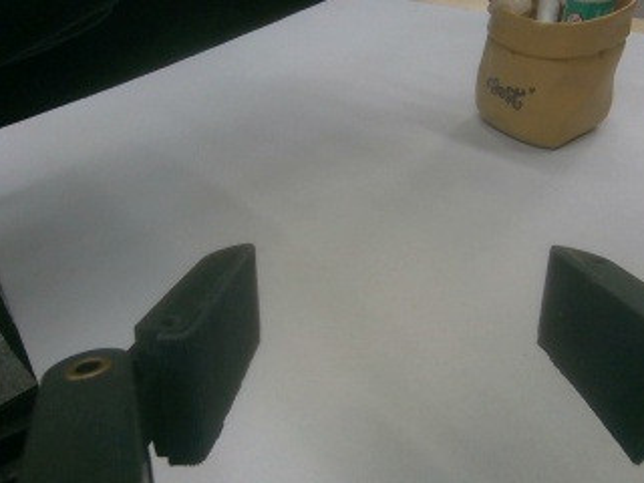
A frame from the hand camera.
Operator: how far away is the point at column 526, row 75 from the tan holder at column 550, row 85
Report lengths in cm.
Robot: It comes to 1.5cm.
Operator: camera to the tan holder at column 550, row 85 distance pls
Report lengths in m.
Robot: Roughly 0.237m.
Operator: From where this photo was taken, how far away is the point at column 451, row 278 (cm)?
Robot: It's 20.7cm away.
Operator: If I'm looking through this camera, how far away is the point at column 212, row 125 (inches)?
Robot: Its depth is about 14.6in.
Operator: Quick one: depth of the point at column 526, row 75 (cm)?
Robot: Estimated at 24.3cm.
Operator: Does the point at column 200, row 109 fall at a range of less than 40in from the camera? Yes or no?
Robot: Yes
